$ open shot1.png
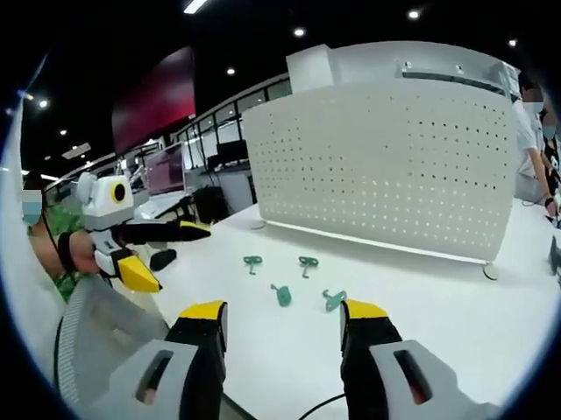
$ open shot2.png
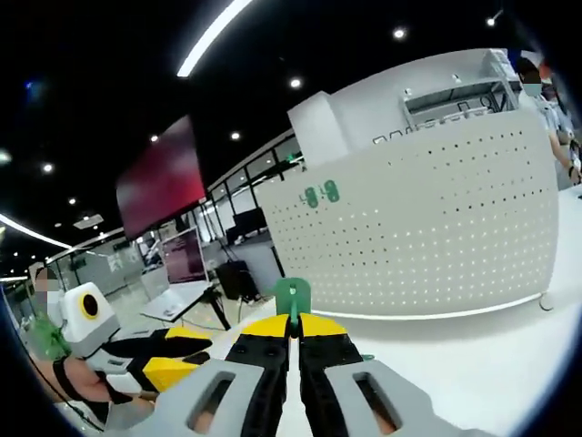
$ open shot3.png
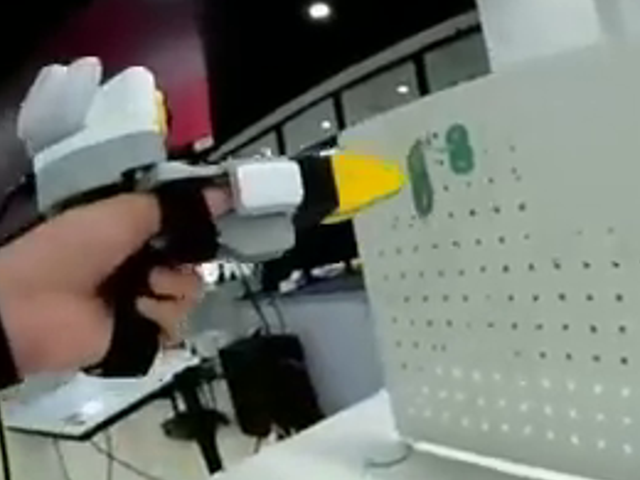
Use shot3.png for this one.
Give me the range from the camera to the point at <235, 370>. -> 2.84 m
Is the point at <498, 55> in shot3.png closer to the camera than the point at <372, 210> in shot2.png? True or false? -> false
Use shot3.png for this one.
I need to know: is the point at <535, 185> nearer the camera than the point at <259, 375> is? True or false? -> true
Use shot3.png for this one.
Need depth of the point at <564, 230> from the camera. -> 0.37 m
